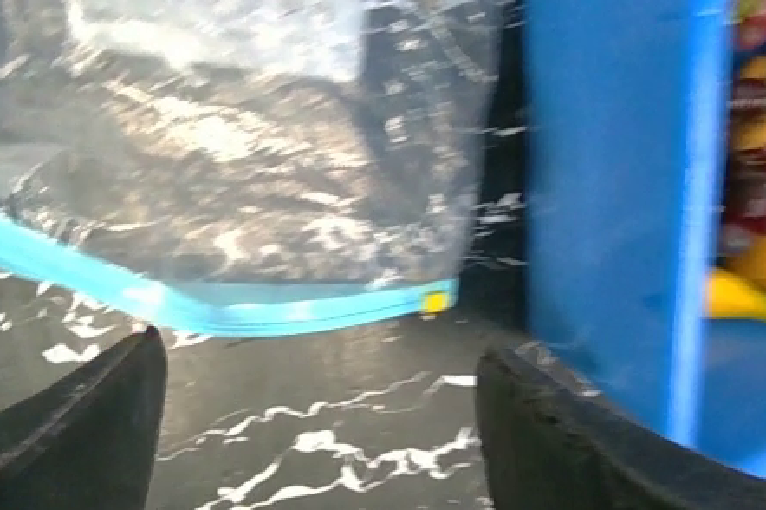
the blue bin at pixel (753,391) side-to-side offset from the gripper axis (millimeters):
right by 220
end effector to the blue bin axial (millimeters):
116
